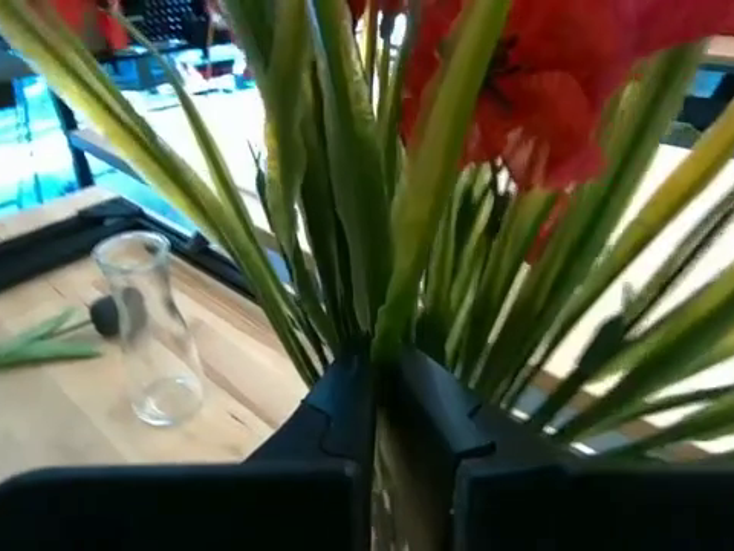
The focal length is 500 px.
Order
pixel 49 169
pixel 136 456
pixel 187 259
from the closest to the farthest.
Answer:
1. pixel 136 456
2. pixel 187 259
3. pixel 49 169

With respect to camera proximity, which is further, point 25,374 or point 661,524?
point 25,374

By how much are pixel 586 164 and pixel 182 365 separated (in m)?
0.335

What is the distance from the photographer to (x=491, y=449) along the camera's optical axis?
0.205 feet

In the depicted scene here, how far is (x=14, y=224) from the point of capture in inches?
23.42

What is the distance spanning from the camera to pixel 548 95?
0.100 meters

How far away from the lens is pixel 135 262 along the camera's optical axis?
1.058 feet

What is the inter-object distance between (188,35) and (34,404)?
217.9 cm

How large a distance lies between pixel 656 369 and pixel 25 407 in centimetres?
43.4

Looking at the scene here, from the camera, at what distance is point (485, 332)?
126 mm

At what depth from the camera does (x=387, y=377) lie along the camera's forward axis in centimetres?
8.9

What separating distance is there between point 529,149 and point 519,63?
0.056 ft

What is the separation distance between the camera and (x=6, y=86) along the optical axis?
0.734 meters

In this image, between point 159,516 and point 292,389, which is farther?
point 292,389

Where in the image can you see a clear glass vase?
(153, 328)

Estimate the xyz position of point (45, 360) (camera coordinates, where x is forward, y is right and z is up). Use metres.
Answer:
(0.421, -0.286, -0.075)

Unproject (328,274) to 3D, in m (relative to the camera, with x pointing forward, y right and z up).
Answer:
(0.112, -0.009, 0.000)

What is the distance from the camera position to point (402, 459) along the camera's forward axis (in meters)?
0.085
